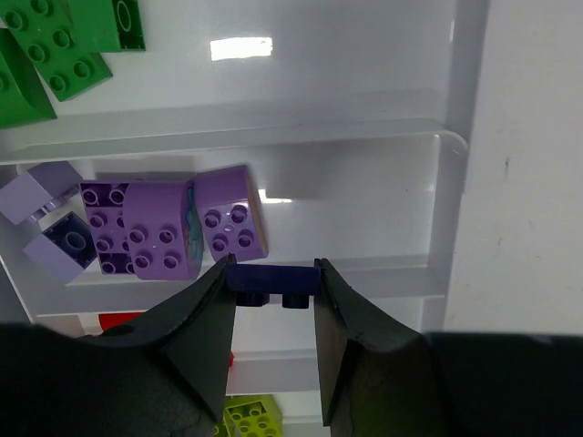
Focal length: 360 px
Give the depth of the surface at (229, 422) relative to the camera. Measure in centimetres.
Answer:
28.8
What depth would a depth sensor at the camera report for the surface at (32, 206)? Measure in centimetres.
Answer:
19.5
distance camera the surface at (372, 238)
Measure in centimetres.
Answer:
23.6
